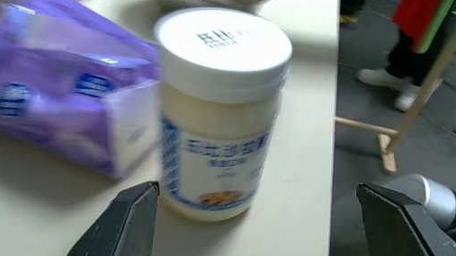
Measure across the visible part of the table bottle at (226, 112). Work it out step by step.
Physical size ≈ 5.1 cm
Edge pixels: (162, 116), (277, 110)
Apparent size = √((277 - 162)² + (116 - 110)²) = 115 px
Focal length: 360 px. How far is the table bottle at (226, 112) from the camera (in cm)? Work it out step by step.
Distance = focal length × physical size / apparent size = 360 × 5.1 / 115 = 16.0 cm
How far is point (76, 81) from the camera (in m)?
0.181
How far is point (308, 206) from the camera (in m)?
0.207
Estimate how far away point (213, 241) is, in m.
0.181
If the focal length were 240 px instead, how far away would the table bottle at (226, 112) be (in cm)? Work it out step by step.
Distance = focal length × physical size / apparent size = 240 × 5.1 / 115 = 10.6 cm
